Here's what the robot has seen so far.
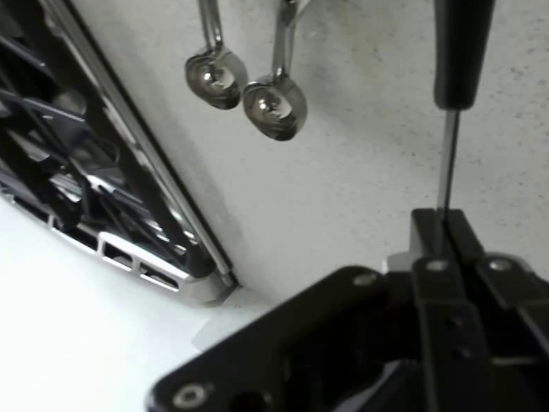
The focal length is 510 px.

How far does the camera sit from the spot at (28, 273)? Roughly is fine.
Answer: Around 96 cm
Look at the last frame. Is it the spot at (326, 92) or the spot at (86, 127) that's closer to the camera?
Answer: The spot at (326, 92)
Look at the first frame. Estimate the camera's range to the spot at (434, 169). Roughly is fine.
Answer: Around 31 cm
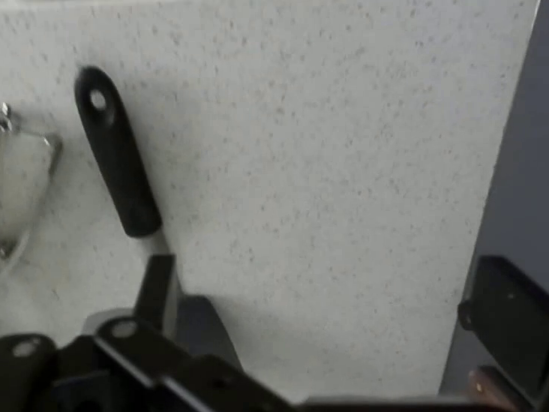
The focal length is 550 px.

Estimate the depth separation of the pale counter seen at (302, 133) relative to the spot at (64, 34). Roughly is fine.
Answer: Around 8 cm
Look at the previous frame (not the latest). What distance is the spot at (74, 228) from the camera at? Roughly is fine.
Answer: Around 90 cm
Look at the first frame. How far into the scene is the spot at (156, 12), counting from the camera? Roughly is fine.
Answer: Around 39 cm
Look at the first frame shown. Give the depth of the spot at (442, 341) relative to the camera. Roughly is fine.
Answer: Around 9 cm
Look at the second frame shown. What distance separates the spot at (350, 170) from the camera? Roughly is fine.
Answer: Around 42 cm
